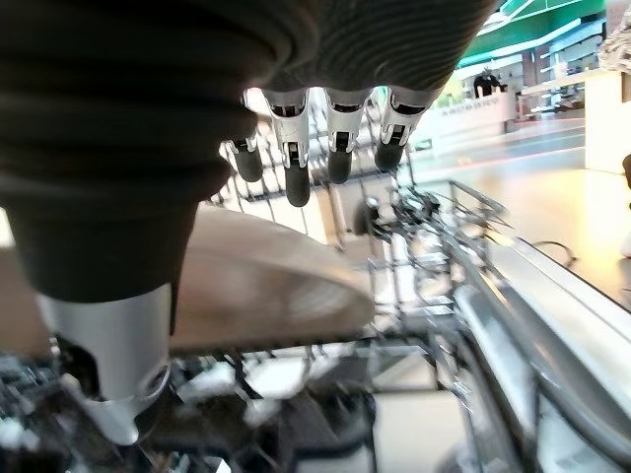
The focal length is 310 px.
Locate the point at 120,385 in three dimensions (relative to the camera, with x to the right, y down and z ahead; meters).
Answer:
(-0.043, 0.032, 0.075)

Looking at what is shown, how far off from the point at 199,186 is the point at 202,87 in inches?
0.71

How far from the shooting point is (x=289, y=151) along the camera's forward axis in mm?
160

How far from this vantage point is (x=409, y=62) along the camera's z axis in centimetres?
8.0

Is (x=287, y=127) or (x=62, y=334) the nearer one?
(x=62, y=334)

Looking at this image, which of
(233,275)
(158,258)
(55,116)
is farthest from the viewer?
(233,275)

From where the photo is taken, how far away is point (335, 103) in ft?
0.42

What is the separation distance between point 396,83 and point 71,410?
0.21 meters

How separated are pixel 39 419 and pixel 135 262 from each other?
0.16 meters

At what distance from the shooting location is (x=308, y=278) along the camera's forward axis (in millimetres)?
126

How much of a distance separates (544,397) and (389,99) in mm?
141

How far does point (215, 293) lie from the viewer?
0.12 metres

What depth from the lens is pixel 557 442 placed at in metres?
0.12

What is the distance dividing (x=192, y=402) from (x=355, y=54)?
0.578 feet

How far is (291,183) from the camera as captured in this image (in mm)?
180

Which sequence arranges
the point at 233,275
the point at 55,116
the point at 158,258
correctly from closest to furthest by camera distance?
1. the point at 55,116
2. the point at 158,258
3. the point at 233,275

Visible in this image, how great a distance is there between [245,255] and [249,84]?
71 millimetres

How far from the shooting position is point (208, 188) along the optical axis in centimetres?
6.4

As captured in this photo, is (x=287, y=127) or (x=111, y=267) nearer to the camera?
(x=111, y=267)

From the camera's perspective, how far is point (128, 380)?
0.247 feet

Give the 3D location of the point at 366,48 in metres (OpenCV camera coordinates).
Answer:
(0.015, -0.048, 0.074)

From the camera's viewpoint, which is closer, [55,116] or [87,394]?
[55,116]

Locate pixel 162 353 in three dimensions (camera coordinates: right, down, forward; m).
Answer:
(-0.035, 0.026, 0.080)
